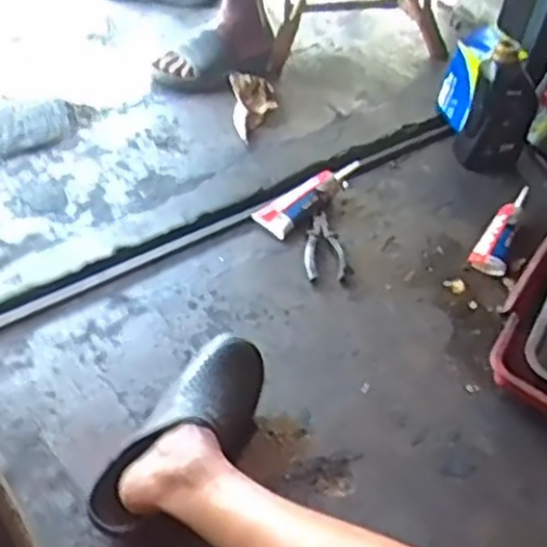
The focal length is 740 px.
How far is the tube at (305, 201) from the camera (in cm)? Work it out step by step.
Edge pixels: (258, 224), (360, 162)
True size parallel to the image plane ≈ 19.3 cm
Size in pixels = √((360 - 258)² + (224 - 162)²) = 119 px
Depth = focal length × true size / size in pixels = 740 × 19.3 / 119 = 120.0 cm
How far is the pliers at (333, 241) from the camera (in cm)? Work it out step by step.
Edge pixels: (320, 212), (341, 284)
True size parallel to the image plane ≈ 11.4 cm
Size in pixels = √((341 - 320)² + (284 - 212)²) = 75 px
Depth = focal length × true size / size in pixels = 740 × 11.4 / 75 = 112.5 cm
